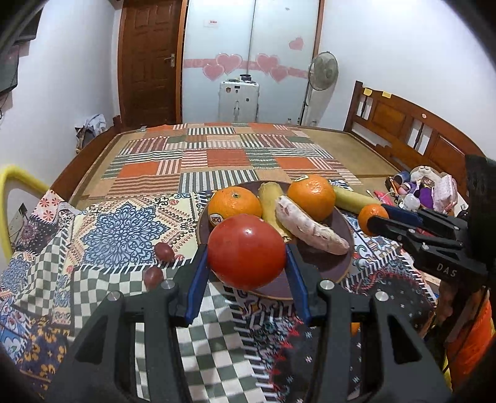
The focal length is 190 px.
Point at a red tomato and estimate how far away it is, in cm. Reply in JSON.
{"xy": [246, 251], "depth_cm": 9.7}
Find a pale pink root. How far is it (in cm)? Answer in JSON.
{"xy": [310, 226], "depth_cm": 17.8}
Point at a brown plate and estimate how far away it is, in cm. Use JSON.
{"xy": [329, 263], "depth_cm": 19.7}
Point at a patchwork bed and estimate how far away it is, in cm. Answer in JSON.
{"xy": [223, 155], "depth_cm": 84.0}
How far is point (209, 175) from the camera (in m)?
0.697
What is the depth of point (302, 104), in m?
2.071
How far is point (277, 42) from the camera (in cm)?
153.5
